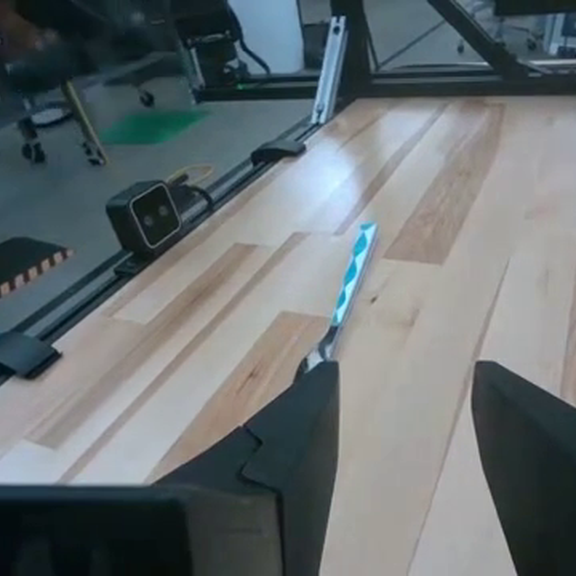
Distance from the claw tips to the white-and-teal striped handle at (367,231) is estimated at thirty centimetres.
